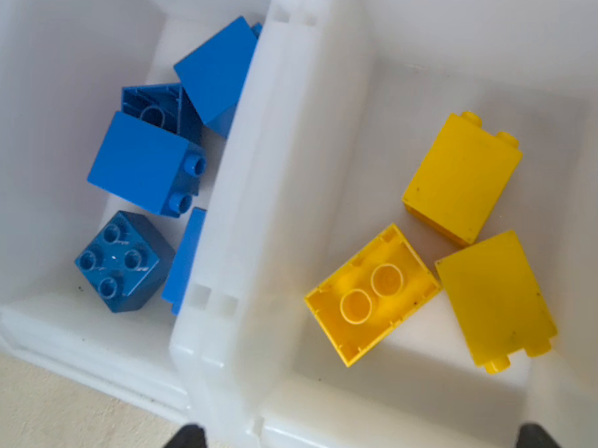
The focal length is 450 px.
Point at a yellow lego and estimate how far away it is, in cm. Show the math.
Position in the image: (378, 288)
Edge pixels: (326, 333), (418, 255)
Size in pixels = √((418 - 326)² + (333 - 255)²) = 121 px
True size ≈ 4.8 cm
Distance = focal length · true size / size in pixels = 450 · 4.8 / 121 = 17.9 cm
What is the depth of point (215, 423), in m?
0.165
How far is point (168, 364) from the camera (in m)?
0.180
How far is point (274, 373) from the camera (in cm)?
17.8
